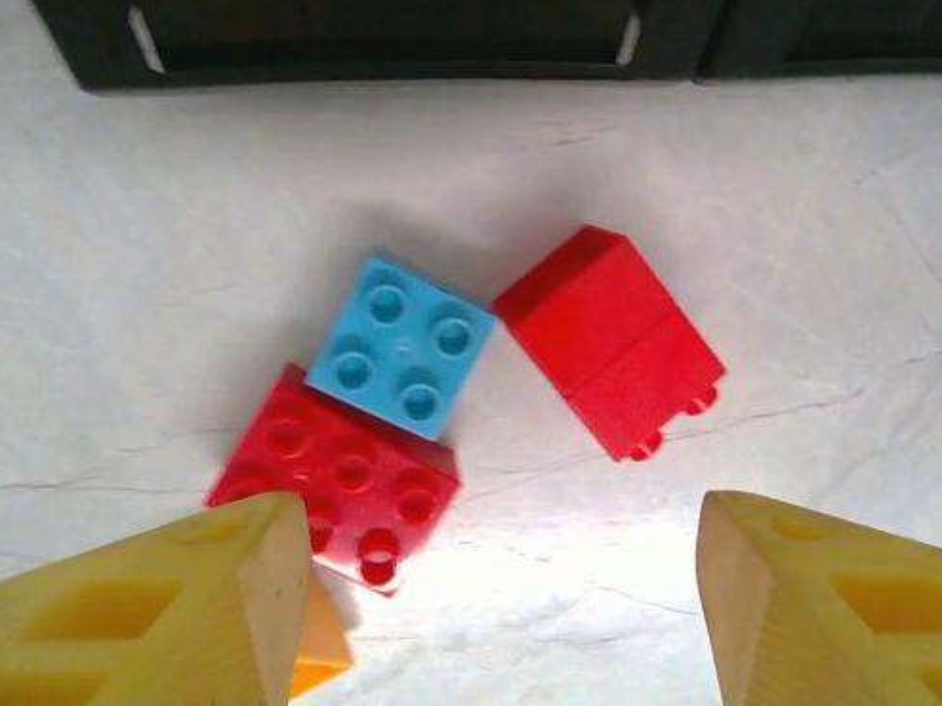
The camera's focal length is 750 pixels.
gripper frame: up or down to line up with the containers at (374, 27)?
Up
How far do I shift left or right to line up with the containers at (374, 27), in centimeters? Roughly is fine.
Left: 2 centimeters
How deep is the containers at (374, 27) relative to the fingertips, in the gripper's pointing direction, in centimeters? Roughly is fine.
Around 8 centimeters
